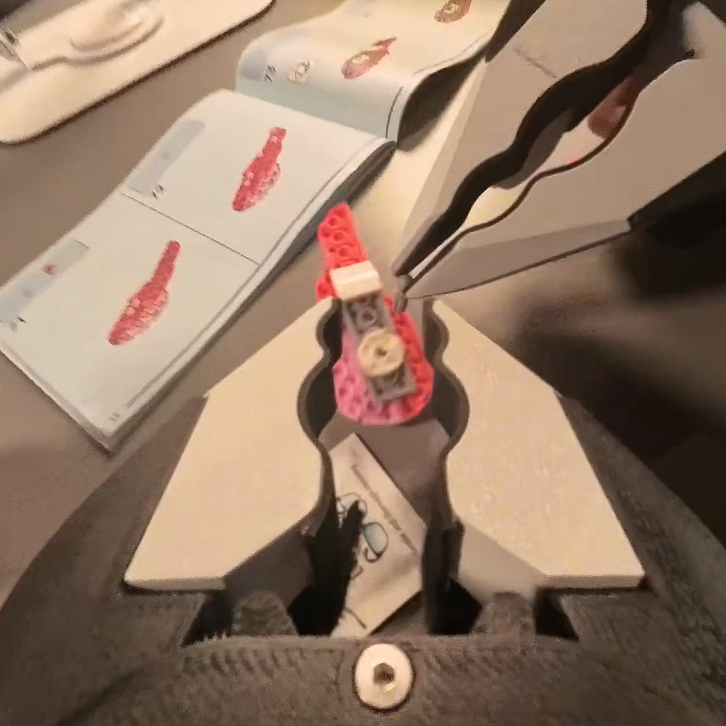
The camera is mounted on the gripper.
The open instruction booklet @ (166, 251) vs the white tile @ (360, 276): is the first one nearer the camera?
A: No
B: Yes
A
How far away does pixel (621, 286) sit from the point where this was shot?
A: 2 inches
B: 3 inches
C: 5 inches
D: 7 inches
D
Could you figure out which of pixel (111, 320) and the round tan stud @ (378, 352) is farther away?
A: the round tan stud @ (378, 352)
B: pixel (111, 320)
B
